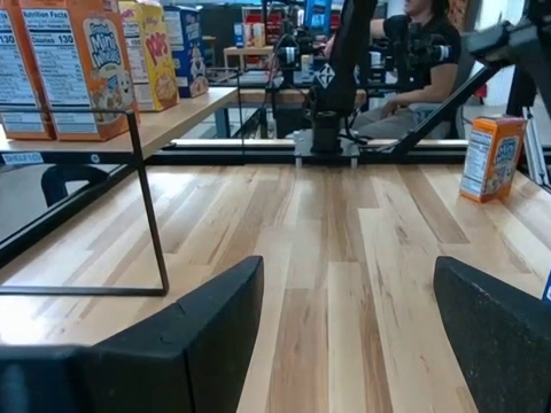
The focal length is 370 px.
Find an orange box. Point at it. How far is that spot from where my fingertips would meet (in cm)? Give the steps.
Where the fingertips would meet: at (355, 274), depth ≈ 11.0 cm
Orange box: at (497, 131), depth ≈ 51.9 cm
Ahead = object depth - fingertip depth = 51.9 - 11.0 = 40.9 cm
Right of the fingertips ≈ 23.8 cm
Down from the fingertips ≈ -12.9 cm
Distance = √(ahead² + right² + down²) = √(40.9² + 23.8² + (-12.9)²) = 49.0 cm
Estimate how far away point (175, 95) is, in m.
0.50
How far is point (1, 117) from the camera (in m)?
0.33
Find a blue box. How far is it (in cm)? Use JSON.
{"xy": [188, 40], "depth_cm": 53.0}
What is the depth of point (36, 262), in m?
0.42
